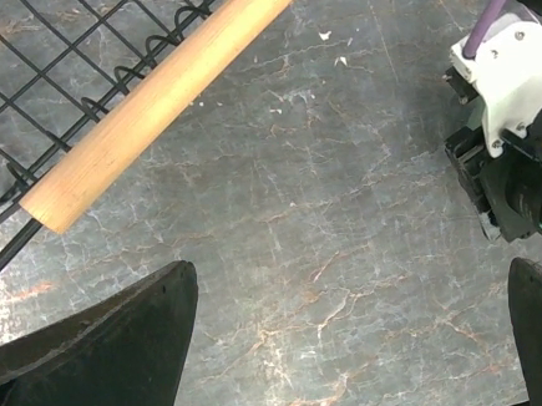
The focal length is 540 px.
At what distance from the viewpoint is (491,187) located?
0.342m

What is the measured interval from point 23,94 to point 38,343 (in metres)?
0.324

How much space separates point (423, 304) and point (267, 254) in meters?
0.153

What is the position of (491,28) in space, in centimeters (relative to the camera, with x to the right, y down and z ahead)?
(13.0, -10.4, 30.3)

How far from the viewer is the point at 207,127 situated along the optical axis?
41.9 cm

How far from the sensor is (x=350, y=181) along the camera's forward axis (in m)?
0.451

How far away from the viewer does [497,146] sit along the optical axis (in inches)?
12.99

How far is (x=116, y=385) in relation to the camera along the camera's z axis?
10.4 cm

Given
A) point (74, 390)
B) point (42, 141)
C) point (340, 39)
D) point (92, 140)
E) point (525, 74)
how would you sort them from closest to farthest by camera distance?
point (74, 390) < point (92, 140) < point (525, 74) < point (42, 141) < point (340, 39)

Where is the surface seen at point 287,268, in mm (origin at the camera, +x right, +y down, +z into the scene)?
(15, 53, 436)

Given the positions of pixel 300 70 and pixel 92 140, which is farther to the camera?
pixel 300 70

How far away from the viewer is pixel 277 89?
433 mm

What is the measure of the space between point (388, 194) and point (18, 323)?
11.47 inches

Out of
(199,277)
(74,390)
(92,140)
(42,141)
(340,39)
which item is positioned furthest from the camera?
(340,39)

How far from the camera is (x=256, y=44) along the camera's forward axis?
0.428m

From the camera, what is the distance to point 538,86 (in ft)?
0.999

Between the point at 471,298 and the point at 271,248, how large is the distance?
203mm

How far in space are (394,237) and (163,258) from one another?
0.193m

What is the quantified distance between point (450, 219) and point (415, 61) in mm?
147

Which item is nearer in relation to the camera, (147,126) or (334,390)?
(147,126)

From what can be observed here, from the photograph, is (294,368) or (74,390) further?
(294,368)

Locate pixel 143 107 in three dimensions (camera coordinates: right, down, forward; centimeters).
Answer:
(-4.7, -3.6, 21.3)

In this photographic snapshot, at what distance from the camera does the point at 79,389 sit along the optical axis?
9.1 centimetres
